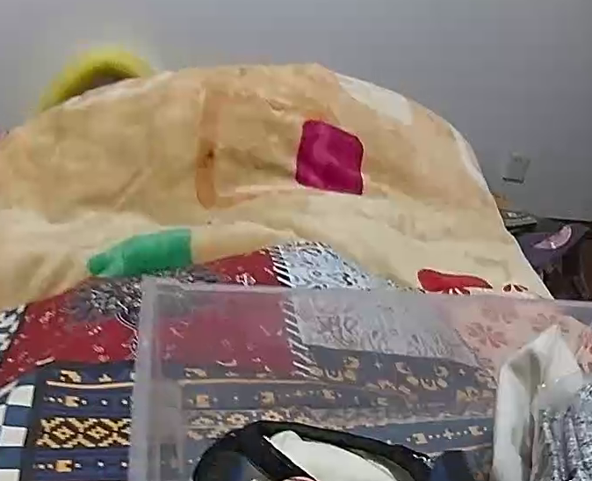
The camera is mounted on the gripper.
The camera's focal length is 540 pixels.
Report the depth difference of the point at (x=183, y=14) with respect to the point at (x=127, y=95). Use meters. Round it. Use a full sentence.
The distance from the camera to the point at (x=183, y=14) exceeds that to the point at (x=127, y=95) by 0.7 m.
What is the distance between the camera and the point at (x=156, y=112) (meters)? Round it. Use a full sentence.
In this image, the depth of the point at (x=156, y=112) is roughly 0.6 m.
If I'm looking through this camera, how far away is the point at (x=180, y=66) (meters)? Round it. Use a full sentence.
Along the camera's viewing axis, the point at (x=180, y=66) is 1.4 m out.
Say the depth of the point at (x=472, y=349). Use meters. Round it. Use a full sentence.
Seen from the camera, the point at (x=472, y=349) lies at a depth of 0.3 m.
